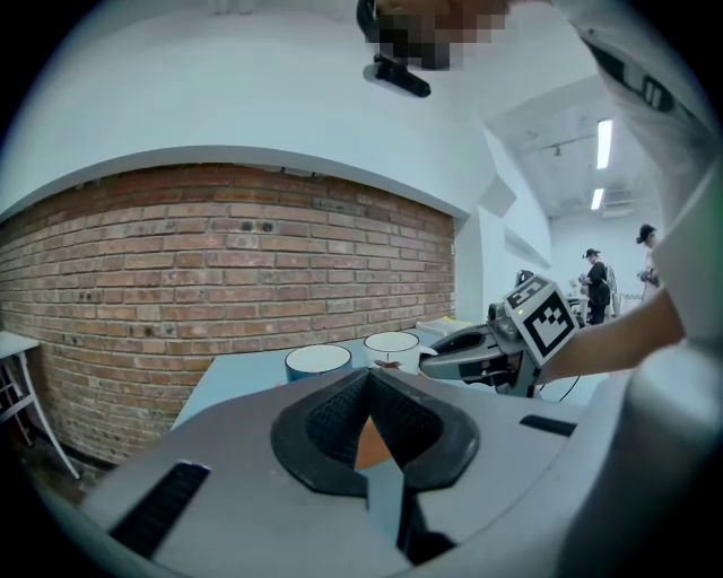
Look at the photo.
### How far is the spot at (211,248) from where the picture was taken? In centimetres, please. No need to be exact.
Maybe 45 cm.

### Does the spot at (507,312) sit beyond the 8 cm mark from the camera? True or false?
true

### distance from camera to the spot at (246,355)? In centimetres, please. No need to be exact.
Maybe 49 cm.

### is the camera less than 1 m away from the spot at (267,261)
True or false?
true

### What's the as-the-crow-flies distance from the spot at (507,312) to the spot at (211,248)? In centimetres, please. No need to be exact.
That's roughly 75 cm.

